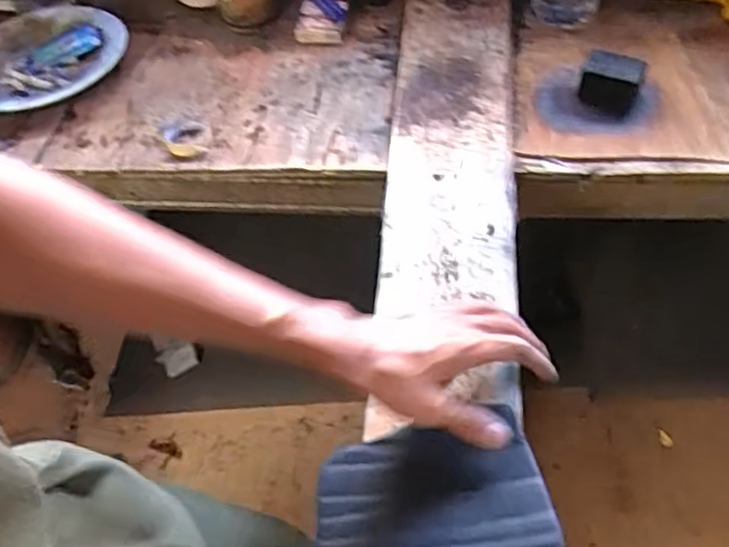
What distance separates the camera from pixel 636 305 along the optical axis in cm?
139.4

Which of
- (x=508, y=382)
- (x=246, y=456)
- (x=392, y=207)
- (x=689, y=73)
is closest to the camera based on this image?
(x=508, y=382)

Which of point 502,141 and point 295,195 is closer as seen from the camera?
point 502,141

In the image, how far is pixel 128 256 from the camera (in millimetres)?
394

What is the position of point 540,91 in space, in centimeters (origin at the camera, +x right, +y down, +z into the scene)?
(20.9, -21.4, 75.2)

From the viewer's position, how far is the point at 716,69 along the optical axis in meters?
0.741

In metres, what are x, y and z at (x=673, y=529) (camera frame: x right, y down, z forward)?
(0.606, 0.502, 1.267)

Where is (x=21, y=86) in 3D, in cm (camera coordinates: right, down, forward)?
(-41.2, -23.1, 86.5)

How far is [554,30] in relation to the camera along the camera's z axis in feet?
2.689

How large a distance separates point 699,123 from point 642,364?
85.7cm

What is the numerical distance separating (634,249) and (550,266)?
7.06 inches

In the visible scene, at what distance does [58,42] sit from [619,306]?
112.9 cm

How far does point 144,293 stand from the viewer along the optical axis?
0.400 metres

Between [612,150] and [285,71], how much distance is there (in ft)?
1.337

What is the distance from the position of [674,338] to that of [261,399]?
3.016 feet

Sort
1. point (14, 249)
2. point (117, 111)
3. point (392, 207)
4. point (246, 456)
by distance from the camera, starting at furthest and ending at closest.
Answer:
point (246, 456) > point (117, 111) > point (392, 207) > point (14, 249)

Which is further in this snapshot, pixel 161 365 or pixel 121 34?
pixel 161 365

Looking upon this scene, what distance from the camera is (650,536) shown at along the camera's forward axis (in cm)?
126.7

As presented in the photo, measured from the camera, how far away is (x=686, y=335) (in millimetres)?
1406

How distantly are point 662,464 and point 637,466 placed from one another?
0.052m

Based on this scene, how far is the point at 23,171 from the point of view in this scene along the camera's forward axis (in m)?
0.376

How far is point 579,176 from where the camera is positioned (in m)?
0.689
